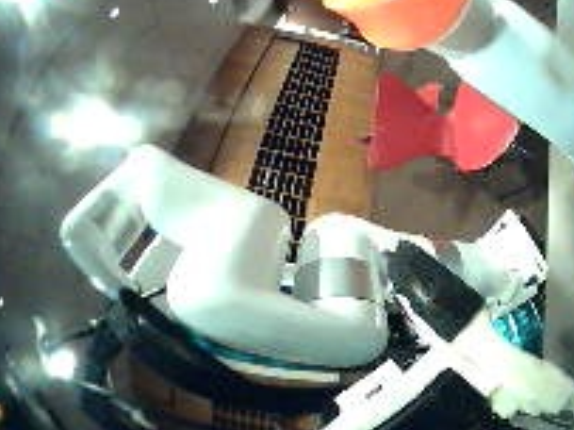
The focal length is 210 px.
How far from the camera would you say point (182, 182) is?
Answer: 22.1 centimetres
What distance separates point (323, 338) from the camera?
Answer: 15.6 centimetres
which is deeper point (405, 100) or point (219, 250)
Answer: point (405, 100)
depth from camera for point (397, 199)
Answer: 211.0 centimetres
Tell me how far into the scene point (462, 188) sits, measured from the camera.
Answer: 114.2 centimetres
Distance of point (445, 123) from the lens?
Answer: 76.1 centimetres
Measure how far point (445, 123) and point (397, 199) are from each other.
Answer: 144.8 centimetres
